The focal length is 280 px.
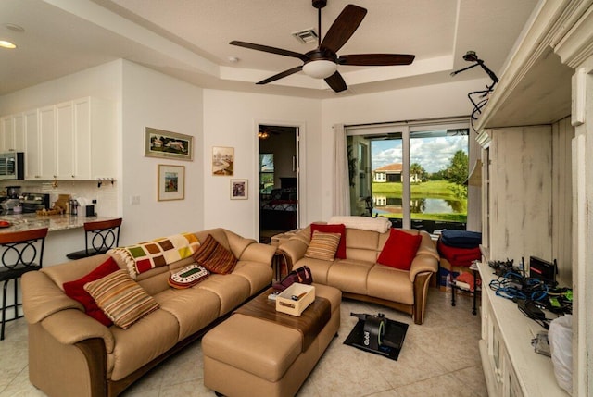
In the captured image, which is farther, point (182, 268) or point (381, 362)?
point (182, 268)

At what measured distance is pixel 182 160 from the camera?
4449 mm

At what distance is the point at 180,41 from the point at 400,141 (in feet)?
12.2

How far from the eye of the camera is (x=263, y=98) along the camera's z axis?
5.01 m

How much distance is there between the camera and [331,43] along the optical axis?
90.9 inches

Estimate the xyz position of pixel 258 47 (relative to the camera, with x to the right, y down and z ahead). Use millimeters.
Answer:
(-323, -1267, 2322)

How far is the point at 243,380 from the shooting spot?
1.74 meters

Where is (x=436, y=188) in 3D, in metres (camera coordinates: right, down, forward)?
(2.35, -0.17, 4.64)

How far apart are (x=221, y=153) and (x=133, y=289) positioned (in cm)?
314

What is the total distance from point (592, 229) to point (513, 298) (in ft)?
3.38

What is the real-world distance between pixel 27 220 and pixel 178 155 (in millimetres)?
1979

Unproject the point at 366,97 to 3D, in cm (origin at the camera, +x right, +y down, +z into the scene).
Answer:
(125, -181, 496)

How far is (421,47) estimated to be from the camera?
11.9 feet

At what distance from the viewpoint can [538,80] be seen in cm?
108

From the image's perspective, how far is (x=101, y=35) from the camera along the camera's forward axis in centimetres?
298

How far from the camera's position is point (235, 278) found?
2.87 m

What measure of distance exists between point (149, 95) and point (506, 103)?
4.13 metres

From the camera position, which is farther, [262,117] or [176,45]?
[262,117]

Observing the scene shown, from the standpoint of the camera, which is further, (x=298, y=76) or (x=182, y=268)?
(x=298, y=76)

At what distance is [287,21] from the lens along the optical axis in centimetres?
307

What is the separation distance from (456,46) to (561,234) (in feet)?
7.94

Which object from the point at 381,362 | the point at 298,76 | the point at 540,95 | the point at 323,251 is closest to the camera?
the point at 540,95

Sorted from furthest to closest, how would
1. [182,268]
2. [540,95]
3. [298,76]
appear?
1. [298,76]
2. [182,268]
3. [540,95]
